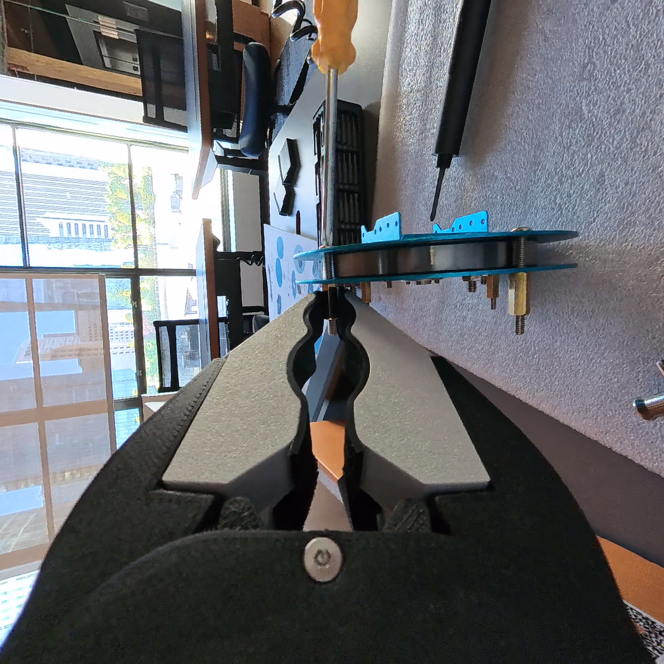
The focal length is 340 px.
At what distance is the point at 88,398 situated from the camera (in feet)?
9.881

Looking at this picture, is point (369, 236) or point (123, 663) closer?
point (123, 663)

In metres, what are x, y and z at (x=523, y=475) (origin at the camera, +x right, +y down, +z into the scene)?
(0.037, 0.028, 0.066)

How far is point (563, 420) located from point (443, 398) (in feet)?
0.391

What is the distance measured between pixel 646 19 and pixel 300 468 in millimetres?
199

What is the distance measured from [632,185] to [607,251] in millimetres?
26

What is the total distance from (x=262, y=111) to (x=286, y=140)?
4.907 ft

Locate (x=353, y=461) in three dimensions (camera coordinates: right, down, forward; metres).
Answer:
(0.005, 0.028, 0.075)

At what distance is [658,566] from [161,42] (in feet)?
8.453

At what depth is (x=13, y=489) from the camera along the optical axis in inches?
111.74

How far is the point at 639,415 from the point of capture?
0.445ft

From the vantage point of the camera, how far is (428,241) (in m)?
0.110

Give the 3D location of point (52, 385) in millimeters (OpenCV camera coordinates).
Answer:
(-2390, 447, 2895)

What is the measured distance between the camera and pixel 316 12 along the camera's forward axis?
0.437ft

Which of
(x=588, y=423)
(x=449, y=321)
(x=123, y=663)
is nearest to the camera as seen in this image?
(x=123, y=663)

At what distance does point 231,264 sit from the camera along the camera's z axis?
1.335 meters

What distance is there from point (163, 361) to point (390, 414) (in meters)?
2.184

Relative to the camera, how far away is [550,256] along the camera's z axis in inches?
6.39

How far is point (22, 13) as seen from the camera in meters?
2.849

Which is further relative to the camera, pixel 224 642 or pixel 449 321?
pixel 449 321

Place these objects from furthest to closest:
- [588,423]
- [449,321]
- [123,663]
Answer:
[449,321]
[588,423]
[123,663]

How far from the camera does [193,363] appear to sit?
2995mm

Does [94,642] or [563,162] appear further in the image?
[563,162]
